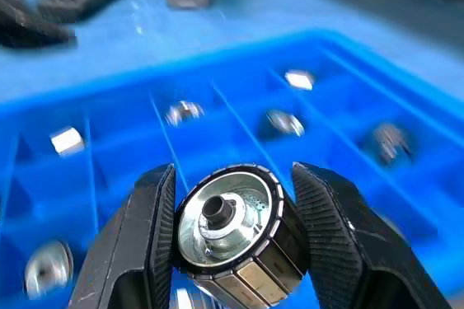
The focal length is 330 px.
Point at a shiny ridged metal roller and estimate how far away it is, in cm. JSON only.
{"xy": [241, 242], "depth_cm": 7.6}
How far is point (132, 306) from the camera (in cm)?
6.0
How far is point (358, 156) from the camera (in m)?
0.204
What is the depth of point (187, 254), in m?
0.083
